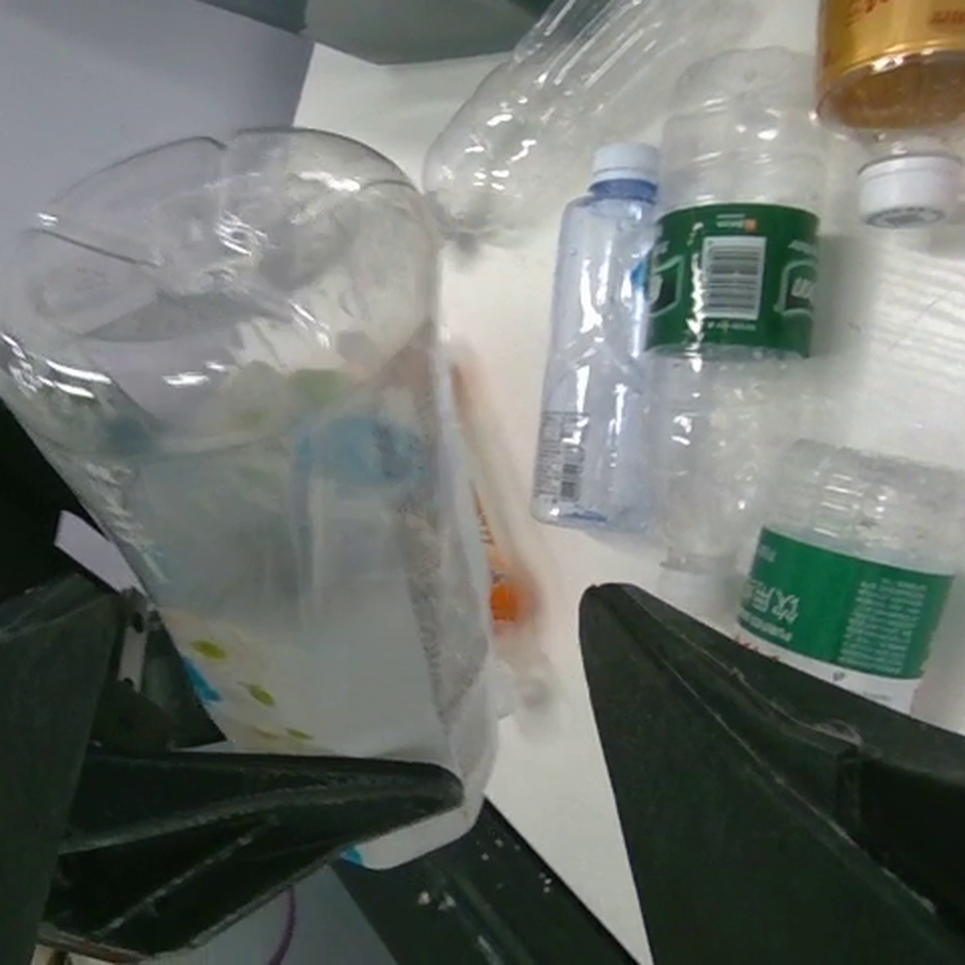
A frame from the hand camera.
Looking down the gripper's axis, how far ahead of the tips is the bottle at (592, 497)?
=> Still 16.2 cm.
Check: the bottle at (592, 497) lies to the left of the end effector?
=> no
